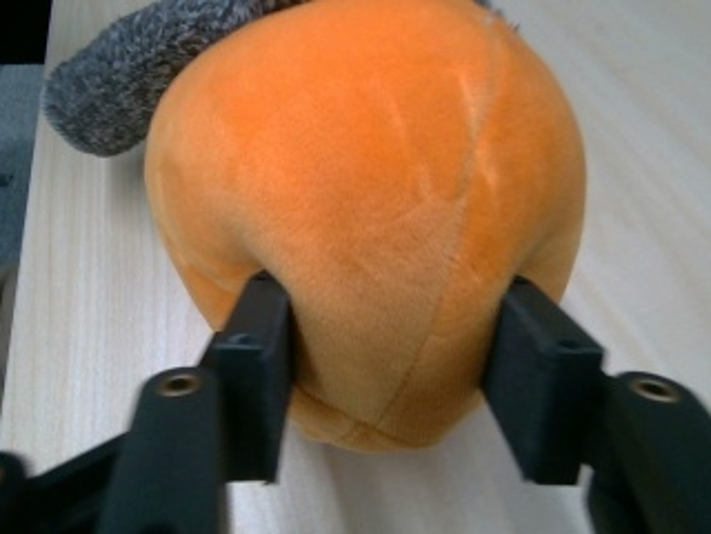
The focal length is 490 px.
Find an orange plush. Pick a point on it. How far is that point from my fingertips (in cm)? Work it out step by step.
Where the fingertips would meet: at (375, 295), depth ~ 11.2 cm
Orange plush: at (365, 156), depth ~ 8.1 cm
Ahead = object depth - fingertip depth = 8.1 - 11.2 = -3.1 cm
Right of the fingertips ~ -0.4 cm
Down from the fingertips ~ -2.5 cm
Straight-line distance = sqrt(ahead**2 + right**2 + down**2) = sqrt((-3.1)**2 + (-0.4)**2 + (-2.5)**2) = 4.0 cm
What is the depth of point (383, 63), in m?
0.083
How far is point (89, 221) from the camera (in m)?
0.214
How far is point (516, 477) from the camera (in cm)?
15.1
